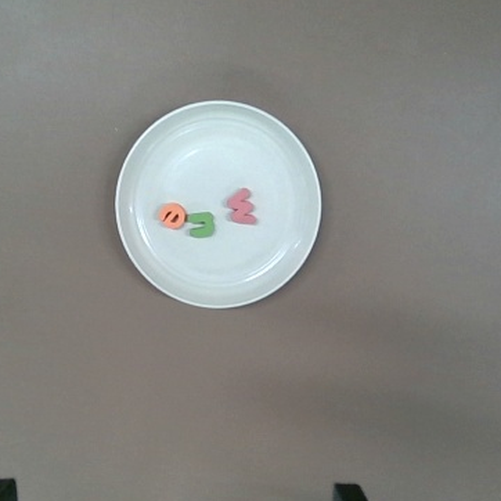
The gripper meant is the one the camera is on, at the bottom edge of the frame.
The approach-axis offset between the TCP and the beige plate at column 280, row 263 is three hundred eighty-four millimetres.
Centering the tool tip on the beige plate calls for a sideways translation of eighty millimetres right.
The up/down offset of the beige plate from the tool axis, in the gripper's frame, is fifty-two millimetres up.
